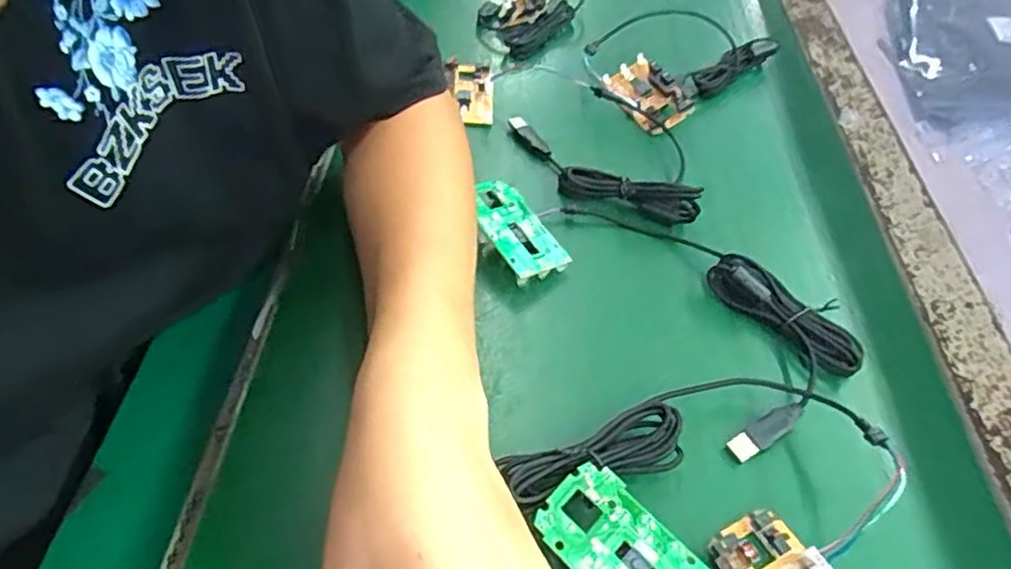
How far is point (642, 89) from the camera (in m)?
0.54
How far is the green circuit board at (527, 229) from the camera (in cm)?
41.9
